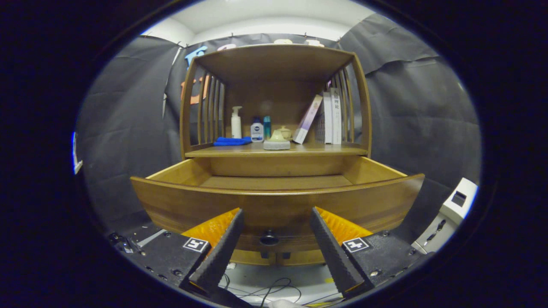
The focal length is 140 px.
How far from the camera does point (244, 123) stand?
66.6cm

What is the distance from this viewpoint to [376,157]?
2.614 feet

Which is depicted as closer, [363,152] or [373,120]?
[363,152]

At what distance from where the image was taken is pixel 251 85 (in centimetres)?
61.8

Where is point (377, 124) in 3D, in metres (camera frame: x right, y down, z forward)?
(0.697, -0.255, 0.753)

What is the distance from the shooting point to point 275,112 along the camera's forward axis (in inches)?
25.76

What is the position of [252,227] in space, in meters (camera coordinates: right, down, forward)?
(-0.032, 0.104, 0.150)

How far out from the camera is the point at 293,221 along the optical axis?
0.148 m

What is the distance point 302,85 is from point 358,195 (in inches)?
26.54

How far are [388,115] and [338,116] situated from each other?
0.521 m

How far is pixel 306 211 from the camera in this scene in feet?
0.477

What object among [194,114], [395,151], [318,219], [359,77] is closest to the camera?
[318,219]

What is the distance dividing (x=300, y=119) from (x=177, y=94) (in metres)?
1.118

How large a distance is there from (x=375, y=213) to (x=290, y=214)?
0.136 m

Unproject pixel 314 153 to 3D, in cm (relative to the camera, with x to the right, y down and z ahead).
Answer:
(9.1, -0.7, 33.7)

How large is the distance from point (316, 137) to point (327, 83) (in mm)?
341

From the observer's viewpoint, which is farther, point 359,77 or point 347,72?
point 347,72

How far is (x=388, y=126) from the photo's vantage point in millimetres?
663

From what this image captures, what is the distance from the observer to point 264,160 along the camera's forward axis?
44.1 cm

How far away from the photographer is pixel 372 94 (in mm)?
729

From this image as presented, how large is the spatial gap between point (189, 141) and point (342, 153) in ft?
1.464

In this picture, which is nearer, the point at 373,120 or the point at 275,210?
the point at 275,210

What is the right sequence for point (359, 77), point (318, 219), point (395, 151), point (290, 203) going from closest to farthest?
point (318, 219) < point (290, 203) < point (359, 77) < point (395, 151)
